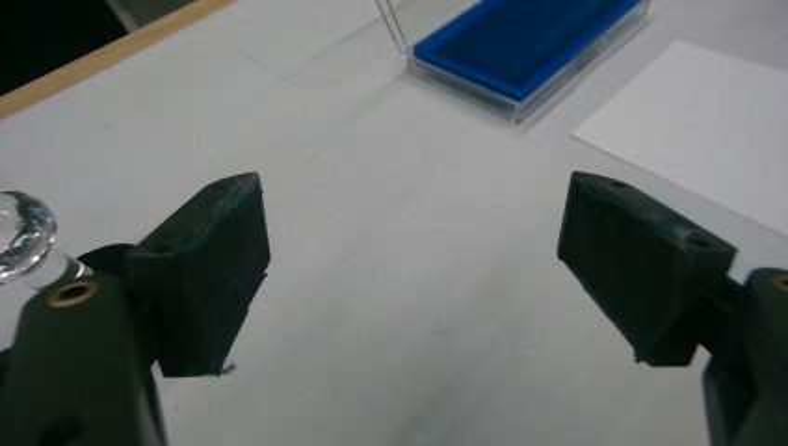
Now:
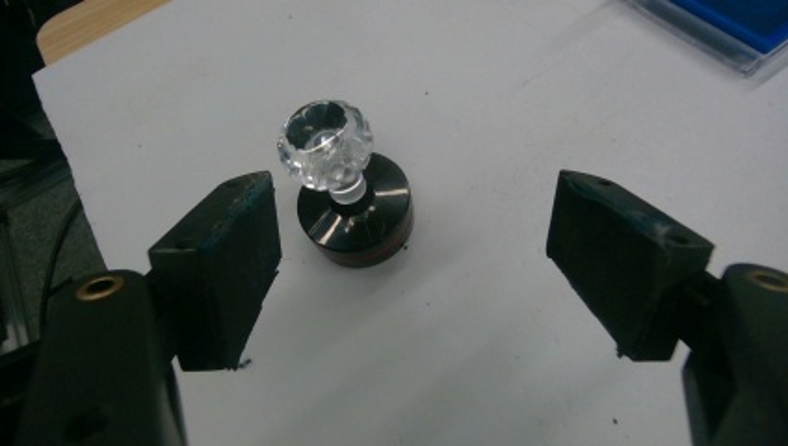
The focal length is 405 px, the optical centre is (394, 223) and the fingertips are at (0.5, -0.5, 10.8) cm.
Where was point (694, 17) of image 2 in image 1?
[464, 80]
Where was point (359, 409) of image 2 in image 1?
out of view
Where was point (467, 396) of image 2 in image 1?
out of view
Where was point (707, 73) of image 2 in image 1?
[484, 126]
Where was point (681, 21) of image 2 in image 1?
[456, 84]
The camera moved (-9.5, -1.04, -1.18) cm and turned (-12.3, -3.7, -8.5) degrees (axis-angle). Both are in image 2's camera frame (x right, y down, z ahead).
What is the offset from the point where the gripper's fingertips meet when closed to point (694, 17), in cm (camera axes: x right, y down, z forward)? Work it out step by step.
In image 1: (464, 80)
Lens distortion: small
With the camera's turn undone = (464, 80) rotated by (12.3, 3.7, 8.5) degrees = (530, -14)
Parallax in x = 530 - 694 = -164 px
Pixels from centre = 530 - 394 = 136 px
Depth = (focal length · move right - pixels from centre · move ahead) / parallax = (405 · (-9.5) - 136 · (-1.18)) / (-164) = (-3847.5 - (-160.48)) / (-164) = -3687.02 / (-164) = 22.5 cm
Right of the camera ≈ 16.8 cm
Down from the camera ≈ -11.6 cm
From the fingertips = (right, down, depth) - fingertips = (16.8, -11.6, 22.5) - (0.5, -0.5, 10.8) = (16.3, -11.1, 11.7) cm
Is that point where the fingertips would close? no
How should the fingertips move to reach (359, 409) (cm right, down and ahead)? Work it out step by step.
In image 1: out of view, so can't triangulate
Estimated depth ≈ 16.5 cm
Right of the camera = (x - centre x) · depth / focal length = (359 - 394) · 16.5 / 405 = -1.4 cm
Down from the camera = (y - centre y) · depth / focal length = (409 - 223) · 16.5 / 405 = 7.6 cm
From the fingertips = (right, down, depth) - fingertips = (-1.4, 7.6, 16.5) - (0.5, -0.5, 10.8) = (-1.9, 8.1, 5.7) cm
Is that point where the fingertips would close? no
